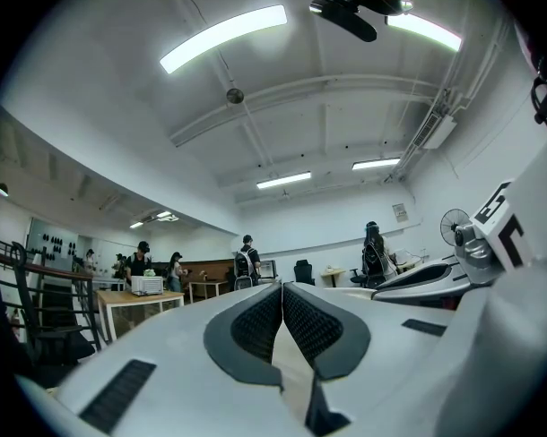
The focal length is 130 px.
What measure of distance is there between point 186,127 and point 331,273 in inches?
161.33

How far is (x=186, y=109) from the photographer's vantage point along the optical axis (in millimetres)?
1570

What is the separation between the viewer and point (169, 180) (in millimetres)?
1907

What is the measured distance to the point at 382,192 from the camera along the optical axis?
3.317 meters

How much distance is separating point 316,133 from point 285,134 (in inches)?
24.25

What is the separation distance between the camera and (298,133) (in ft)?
7.509

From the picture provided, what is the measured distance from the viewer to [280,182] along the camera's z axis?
2.732 meters

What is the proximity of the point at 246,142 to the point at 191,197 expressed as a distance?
1.481 metres

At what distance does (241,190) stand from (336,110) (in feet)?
9.691

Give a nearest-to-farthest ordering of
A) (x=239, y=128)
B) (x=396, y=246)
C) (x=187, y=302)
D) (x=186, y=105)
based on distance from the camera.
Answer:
1. (x=186, y=105)
2. (x=239, y=128)
3. (x=396, y=246)
4. (x=187, y=302)

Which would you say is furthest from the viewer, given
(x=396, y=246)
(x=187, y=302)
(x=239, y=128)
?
(x=187, y=302)

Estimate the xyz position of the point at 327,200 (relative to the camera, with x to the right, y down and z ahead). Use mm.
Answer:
(1555, -529, 3696)

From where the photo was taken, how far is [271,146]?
2552 mm

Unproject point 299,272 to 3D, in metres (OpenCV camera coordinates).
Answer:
(0.681, 1.416, 3.342)

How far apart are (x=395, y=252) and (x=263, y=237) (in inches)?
124.54

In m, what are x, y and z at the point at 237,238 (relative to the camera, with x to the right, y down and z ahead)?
(-1.095, 0.609, 3.998)

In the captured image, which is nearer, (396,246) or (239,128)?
(239,128)

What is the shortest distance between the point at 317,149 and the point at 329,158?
0.335 metres

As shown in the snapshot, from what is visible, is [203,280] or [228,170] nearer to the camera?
[228,170]

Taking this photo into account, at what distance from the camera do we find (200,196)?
102.73 inches

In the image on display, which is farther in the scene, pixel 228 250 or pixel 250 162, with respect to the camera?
pixel 228 250

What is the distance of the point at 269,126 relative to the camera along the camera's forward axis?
6.943 ft

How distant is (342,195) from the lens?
11.868ft
